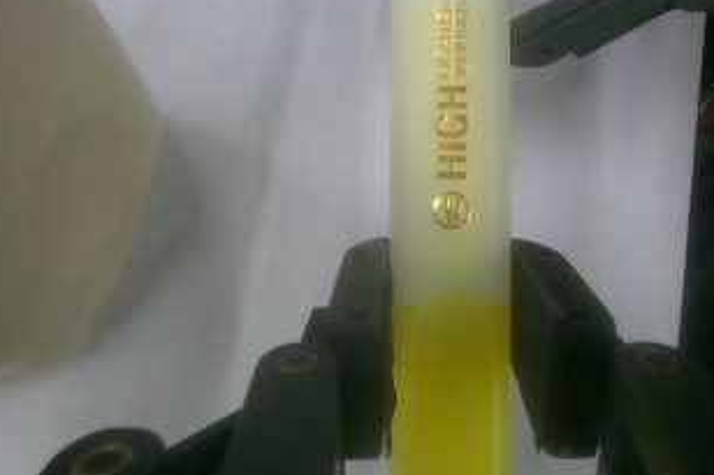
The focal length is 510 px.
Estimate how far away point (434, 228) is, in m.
0.085
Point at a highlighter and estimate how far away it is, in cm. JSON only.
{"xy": [450, 15], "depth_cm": 8.3}
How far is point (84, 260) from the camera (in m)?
0.106
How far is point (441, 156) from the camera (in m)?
0.084
